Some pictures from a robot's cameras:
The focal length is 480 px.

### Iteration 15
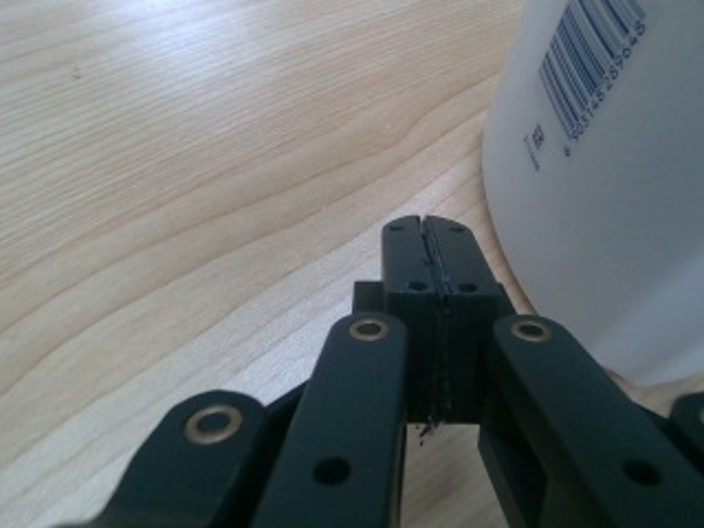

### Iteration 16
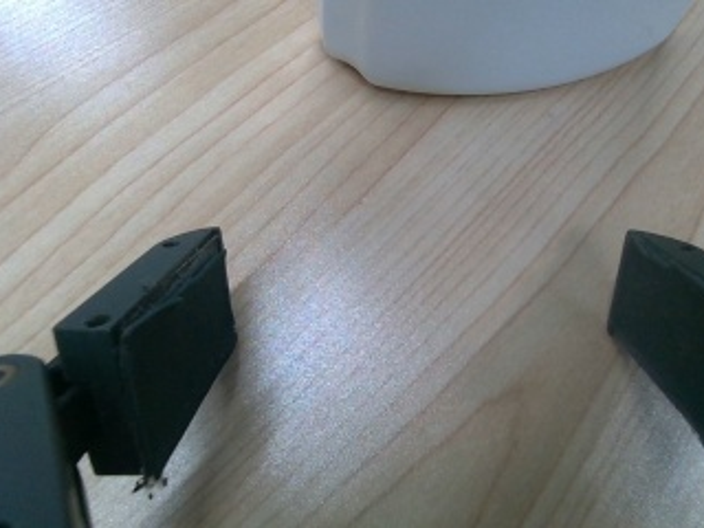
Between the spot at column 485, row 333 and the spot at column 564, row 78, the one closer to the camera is the spot at column 485, row 333.
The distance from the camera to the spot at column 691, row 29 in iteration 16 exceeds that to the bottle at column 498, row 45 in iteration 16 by 2.1 cm.
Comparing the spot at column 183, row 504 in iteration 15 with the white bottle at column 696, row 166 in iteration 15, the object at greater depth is the white bottle at column 696, row 166 in iteration 15.
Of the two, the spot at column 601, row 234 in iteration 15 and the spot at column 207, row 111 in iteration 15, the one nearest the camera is the spot at column 601, row 234 in iteration 15.
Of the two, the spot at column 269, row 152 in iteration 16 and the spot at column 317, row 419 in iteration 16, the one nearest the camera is the spot at column 317, row 419 in iteration 16.
